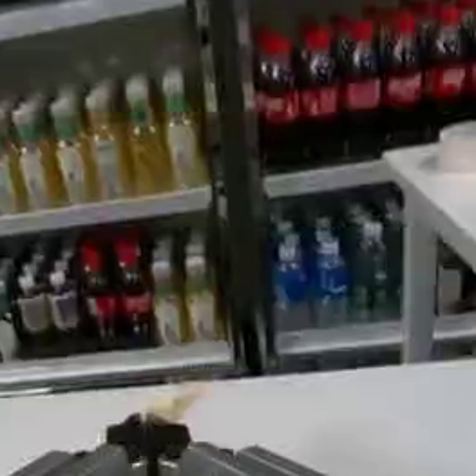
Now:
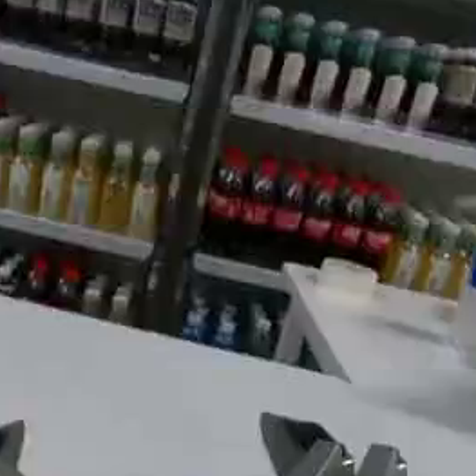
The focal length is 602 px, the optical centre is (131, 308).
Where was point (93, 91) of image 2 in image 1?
[78, 32]
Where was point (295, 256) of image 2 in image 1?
[393, 137]
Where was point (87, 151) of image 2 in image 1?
[96, 108]
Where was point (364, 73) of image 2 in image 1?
out of view
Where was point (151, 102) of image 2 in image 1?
[149, 15]
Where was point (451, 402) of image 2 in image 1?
out of view
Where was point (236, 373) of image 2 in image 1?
[419, 407]
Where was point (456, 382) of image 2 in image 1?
out of view
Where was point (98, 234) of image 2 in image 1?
[143, 199]
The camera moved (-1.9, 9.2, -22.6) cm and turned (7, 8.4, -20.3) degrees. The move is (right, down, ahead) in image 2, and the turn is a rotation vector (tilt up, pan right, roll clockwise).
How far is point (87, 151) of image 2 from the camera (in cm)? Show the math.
Match in image 1: (96, 108)
Lens distortion: small
Without the rotation = (96, 108) rotated by (-7, -8.4, 20.3) degrees = (68, 169)
Disparity in x = 68 - 87 = -19 px
Pixels from centre = 68 - 131 = -63 px
Depth = (focal length × move right - pixels from centre × move ahead) / disparity = (602 × (-1.9) - (-63) × (-22.6)) / (-19) = (-1143.8 - 1423.8) / (-19) = -2567.6 / (-19) = 135.1 cm
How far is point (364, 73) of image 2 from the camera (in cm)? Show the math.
Match in image 1: out of view, so can't triangulate
Estimated depth ≈ 128.9 cm
